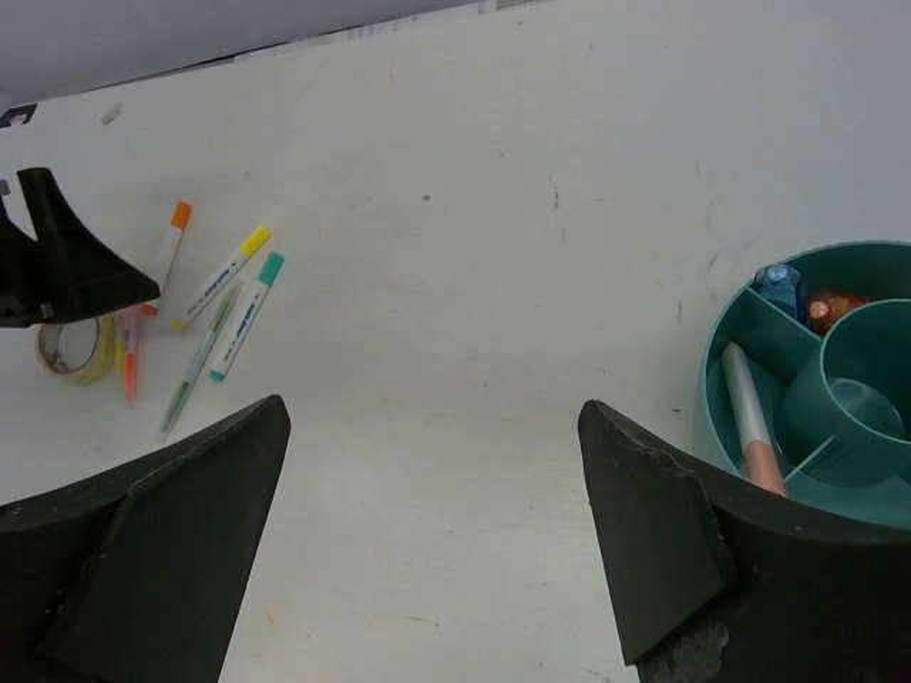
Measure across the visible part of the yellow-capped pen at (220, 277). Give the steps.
Physical size ~ 12.2 cm
Opposite edges: (174, 328), (266, 228)
Size in the image = sqrt((266 - 174)**2 + (328 - 228)**2) = 136 px
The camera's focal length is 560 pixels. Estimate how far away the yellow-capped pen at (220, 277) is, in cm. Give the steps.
Distance = focal length * physical size / size in the image = 560 * 12.2 / 136 = 50.2 cm
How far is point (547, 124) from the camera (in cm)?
46.9
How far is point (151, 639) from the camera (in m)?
0.08
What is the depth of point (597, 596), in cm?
32.4
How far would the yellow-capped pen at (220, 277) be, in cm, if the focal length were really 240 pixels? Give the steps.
Distance = focal length * physical size / size in the image = 240 * 12.2 / 136 = 21.5 cm
